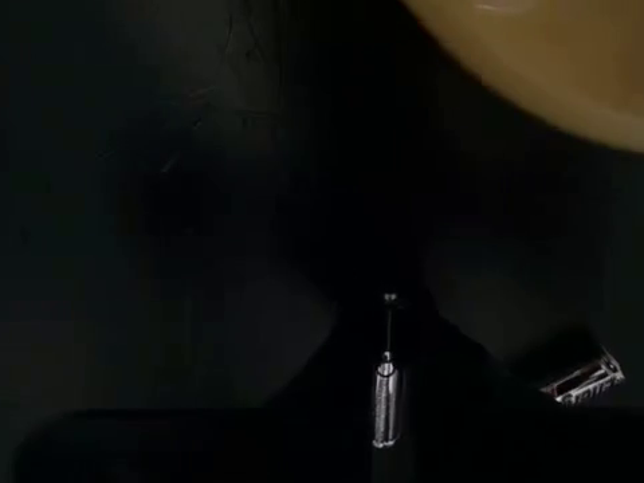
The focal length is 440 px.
[request] Can you measure the spot at pixel (x=112, y=311) to the spot at pixel (x=152, y=264)? Answer in cm.
[reply] 1.7 centimeters.
[request] Depth estimate for the spot at pixel (x=152, y=264), please.
A. 20.1 centimeters B. 9.8 centimeters C. 2.3 centimeters D. 4.7 centimeters
[reply] B
[request] Can you tell how far the spot at pixel (x=101, y=154) is from the camera?
A. 8.8 centimeters B. 5.3 centimeters C. 14.8 centimeters
[reply] A
[request] How far off is the spot at pixel (x=12, y=218) from whoever took this picture?
A. 4.7 centimeters B. 9.4 centimeters
[reply] B
[request] Would you say the spot at pixel (x=294, y=28) sits under 5 centimeters away from the camera?
A. Yes B. No
[reply] B
[request] How far away from the viewer does the spot at pixel (x=112, y=311) sit?
A. 14.7 centimeters B. 10.3 centimeters
[reply] B
[request] I'd like to know the distance between the spot at pixel (x=11, y=396) and the spot at pixel (x=165, y=384).
A. 8.5 centimeters B. 4.1 centimeters
[reply] B
